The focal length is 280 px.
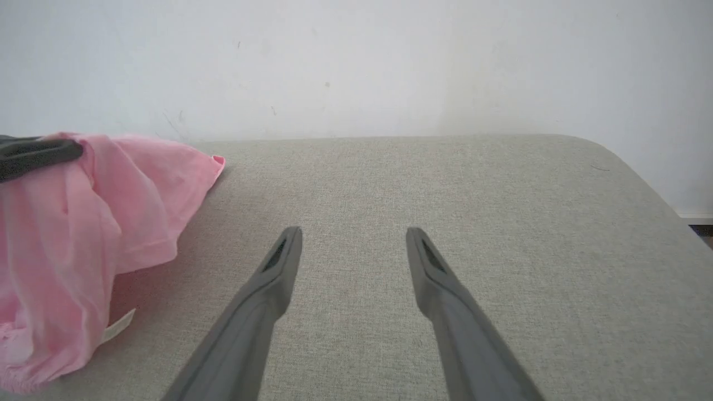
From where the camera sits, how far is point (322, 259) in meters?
0.246

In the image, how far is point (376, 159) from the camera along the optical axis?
0.376 metres

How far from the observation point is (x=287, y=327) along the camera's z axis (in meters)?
0.206

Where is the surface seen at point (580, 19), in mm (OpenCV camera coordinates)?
(342, -275, 398)

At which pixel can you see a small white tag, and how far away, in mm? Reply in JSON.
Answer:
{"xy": [117, 326], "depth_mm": 217}

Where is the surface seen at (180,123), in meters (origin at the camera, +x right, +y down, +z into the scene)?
(-0.404, -0.178, 0.631)

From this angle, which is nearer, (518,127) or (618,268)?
(618,268)

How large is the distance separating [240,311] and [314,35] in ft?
1.661

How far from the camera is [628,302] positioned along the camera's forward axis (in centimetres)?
20.2

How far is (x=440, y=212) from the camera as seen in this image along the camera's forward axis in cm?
28.3

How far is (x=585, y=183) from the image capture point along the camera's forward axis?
1.030 feet

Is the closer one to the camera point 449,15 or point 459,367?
point 459,367

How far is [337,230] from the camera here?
0.889 ft

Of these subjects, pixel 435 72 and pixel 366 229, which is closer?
pixel 366 229

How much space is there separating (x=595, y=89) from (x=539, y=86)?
0.321 ft

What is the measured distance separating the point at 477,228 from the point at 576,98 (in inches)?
16.10

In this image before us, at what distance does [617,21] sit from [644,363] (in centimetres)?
48.7

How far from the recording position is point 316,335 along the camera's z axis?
7.90 inches
